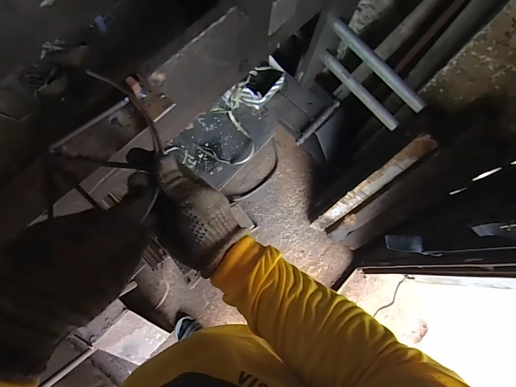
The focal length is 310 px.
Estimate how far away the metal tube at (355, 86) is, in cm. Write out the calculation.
Endpoints: (323, 54), (395, 128)
True size ≈ 25.5 cm
Size in pixels = √((395 - 323)² + (128 - 54)²) = 103 px
Depth = focal length × true size / size in pixels = 310 × 25.5 / 103 = 76.7 cm
